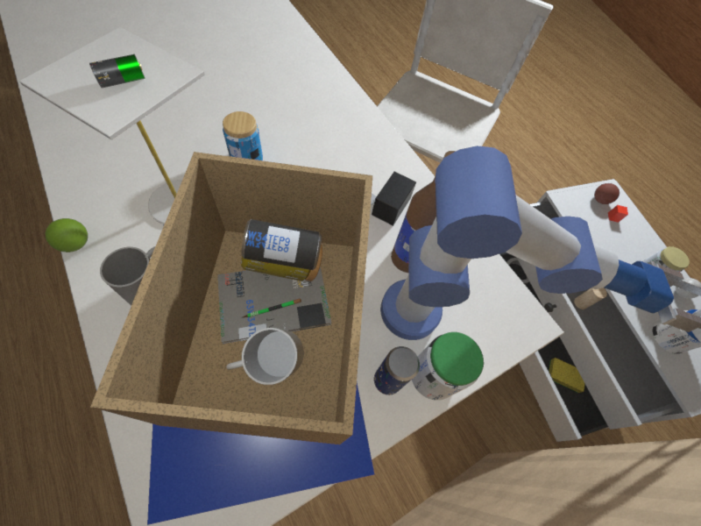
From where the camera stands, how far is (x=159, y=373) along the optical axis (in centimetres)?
56.5

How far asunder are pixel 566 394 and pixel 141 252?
1.185m

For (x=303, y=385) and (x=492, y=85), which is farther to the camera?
(x=492, y=85)

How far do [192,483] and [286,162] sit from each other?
684 mm

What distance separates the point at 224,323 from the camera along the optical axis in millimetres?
691

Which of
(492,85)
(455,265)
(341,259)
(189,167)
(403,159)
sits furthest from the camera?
(492,85)

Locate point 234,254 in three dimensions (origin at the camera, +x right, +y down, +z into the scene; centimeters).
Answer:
(-24.2, -1.7, 77.6)

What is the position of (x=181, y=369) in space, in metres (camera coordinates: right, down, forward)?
(-0.295, 0.186, 0.650)

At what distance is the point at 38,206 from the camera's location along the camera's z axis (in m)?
1.653

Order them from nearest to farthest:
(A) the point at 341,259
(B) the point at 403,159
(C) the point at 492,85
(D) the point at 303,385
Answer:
(D) the point at 303,385, (A) the point at 341,259, (B) the point at 403,159, (C) the point at 492,85

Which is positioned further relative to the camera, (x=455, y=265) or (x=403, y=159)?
(x=403, y=159)

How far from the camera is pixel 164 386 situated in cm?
58.6

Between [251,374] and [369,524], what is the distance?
3.098 ft

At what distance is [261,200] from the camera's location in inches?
27.40

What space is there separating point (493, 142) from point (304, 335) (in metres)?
1.868

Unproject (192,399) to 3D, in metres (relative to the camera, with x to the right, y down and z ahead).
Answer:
(-0.270, 0.233, 0.636)

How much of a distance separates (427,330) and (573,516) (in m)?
0.376

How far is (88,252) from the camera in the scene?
0.752 m

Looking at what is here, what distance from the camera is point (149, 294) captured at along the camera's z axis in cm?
50.2

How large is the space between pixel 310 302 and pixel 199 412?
0.326 metres

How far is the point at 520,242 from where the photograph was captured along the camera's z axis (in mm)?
477

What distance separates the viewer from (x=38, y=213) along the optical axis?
163.6cm
